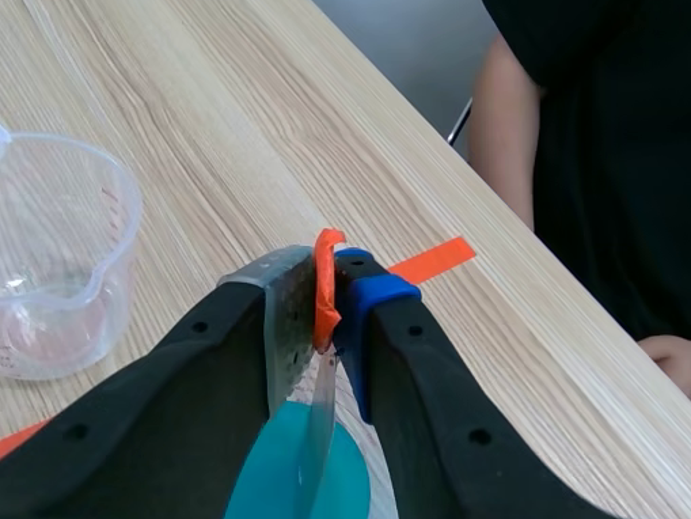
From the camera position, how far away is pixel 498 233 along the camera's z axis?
417mm

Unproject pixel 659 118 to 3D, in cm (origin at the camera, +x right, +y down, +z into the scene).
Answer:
(30.5, -13.7, 49.6)

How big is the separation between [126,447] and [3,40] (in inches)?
17.63

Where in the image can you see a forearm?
(509, 112)

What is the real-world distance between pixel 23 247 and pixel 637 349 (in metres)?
0.411

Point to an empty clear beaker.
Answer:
(27, 253)

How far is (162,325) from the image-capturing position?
300mm

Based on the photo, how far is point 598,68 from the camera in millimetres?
534

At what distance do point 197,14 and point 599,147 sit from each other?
0.415 meters

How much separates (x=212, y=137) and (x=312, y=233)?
109 mm

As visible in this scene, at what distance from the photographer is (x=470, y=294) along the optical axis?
37.1 cm

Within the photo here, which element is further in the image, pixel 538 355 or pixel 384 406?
pixel 538 355

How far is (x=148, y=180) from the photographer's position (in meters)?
0.359

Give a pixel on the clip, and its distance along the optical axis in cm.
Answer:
(327, 290), 11.6 cm

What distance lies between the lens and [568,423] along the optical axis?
32.8 cm

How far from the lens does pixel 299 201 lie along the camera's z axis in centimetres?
38.3

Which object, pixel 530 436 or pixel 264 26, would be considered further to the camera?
pixel 264 26

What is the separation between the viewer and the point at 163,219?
0.344 metres

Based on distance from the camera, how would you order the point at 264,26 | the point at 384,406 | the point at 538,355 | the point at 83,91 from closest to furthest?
1. the point at 384,406
2. the point at 538,355
3. the point at 83,91
4. the point at 264,26

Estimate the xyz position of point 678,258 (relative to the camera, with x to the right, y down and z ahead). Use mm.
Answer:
(343, -1, 526)
